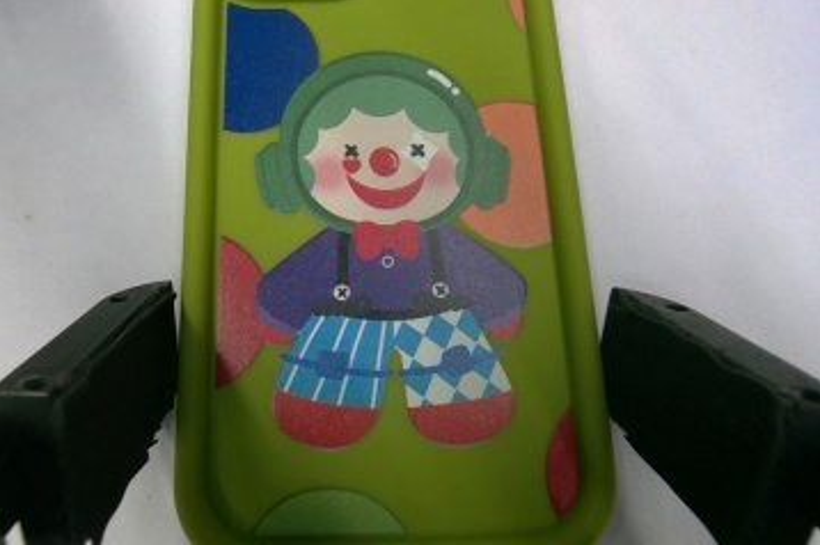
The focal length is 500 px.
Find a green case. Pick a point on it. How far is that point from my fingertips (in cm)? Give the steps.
Where the fingertips would meet: at (376, 299), depth ≈ 11.2 cm
Green case: at (392, 404), depth ≈ 8.7 cm
Forward = object depth - fingertip depth = 8.7 - 11.2 = -2.5 cm
Right of the fingertips ≈ 0.1 cm
Down from the fingertips ≈ 1.7 cm
Distance = √(forward² + right² + down²) = √((-2.5)² + 0.1² + 1.7²) = 3.0 cm
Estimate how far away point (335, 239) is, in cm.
9.4
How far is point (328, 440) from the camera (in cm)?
8.6
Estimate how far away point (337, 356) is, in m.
0.089
